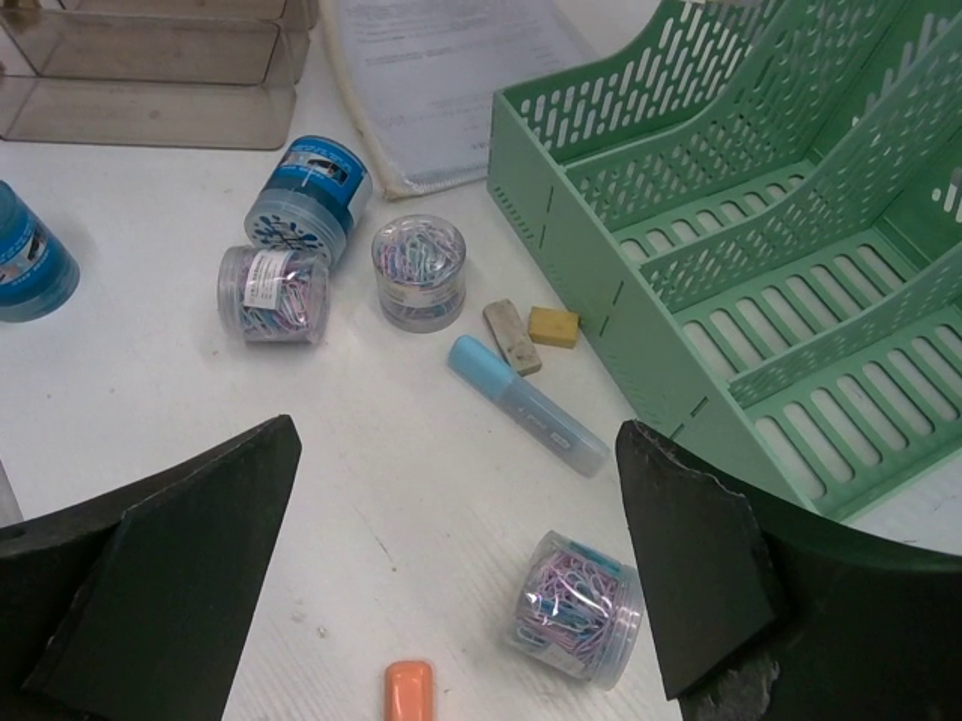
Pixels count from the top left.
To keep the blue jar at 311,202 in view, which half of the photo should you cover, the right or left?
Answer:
right
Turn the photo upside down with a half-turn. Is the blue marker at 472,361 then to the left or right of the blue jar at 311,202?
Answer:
left
